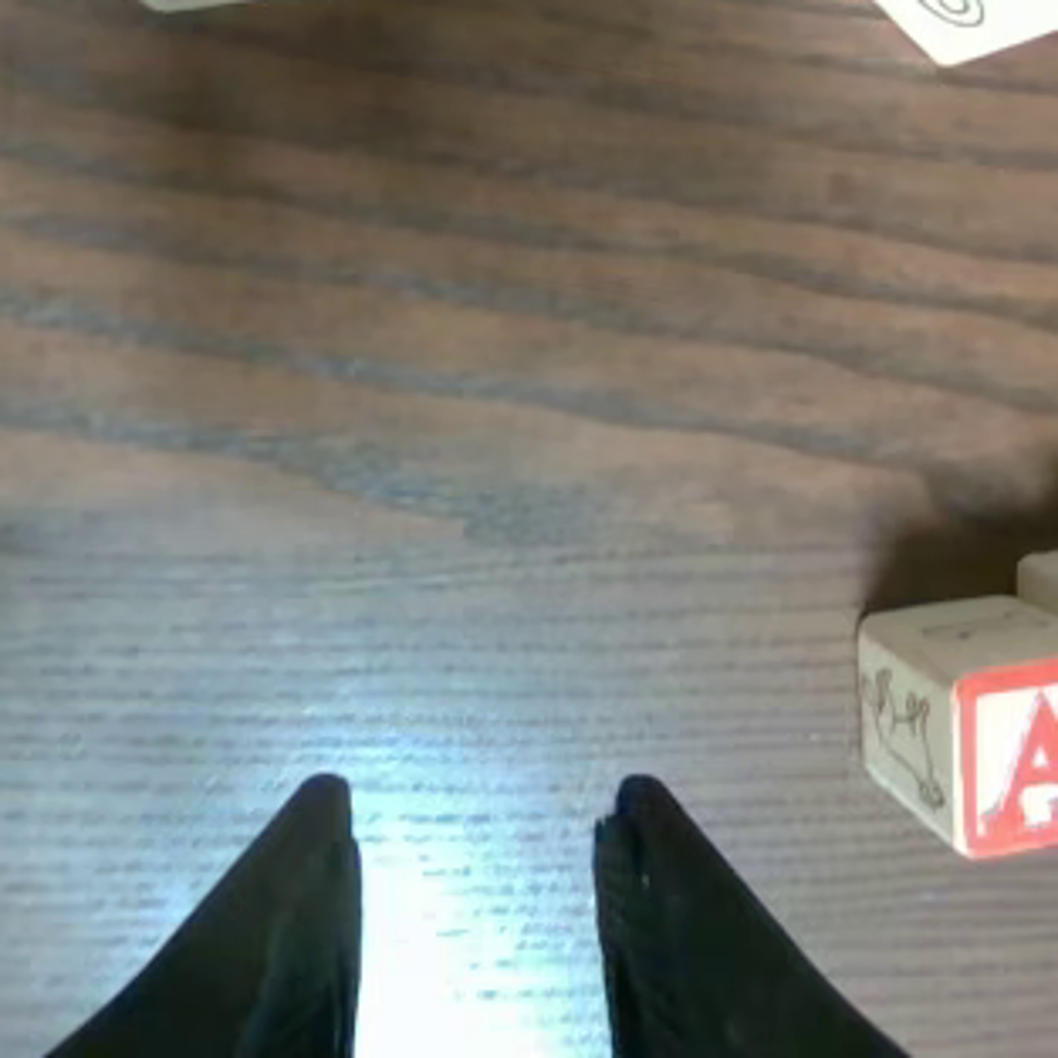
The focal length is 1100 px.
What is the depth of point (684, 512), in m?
0.180
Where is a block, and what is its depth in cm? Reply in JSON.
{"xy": [992, 684], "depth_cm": 16.0}
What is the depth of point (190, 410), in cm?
16.6
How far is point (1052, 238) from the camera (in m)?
0.183
